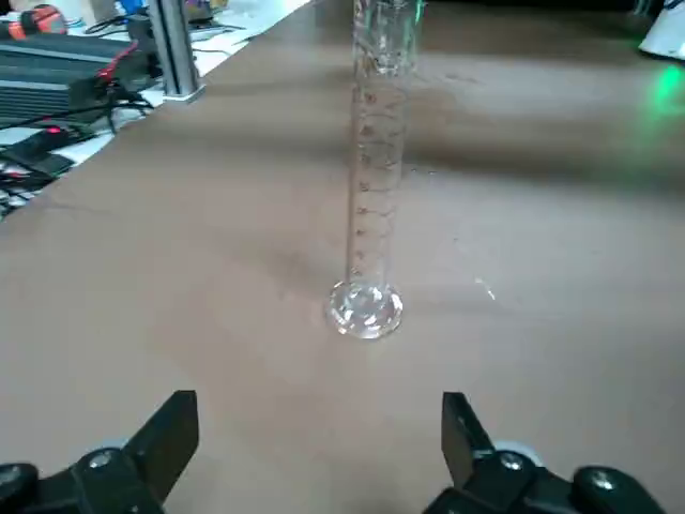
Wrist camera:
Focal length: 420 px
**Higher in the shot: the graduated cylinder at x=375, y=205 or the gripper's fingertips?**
the graduated cylinder at x=375, y=205

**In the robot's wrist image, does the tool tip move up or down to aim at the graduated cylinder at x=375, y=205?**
up

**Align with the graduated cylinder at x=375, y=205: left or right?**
right

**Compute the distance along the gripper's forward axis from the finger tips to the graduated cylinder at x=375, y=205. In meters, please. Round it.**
approx. 0.10 metres

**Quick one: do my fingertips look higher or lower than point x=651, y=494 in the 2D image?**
higher

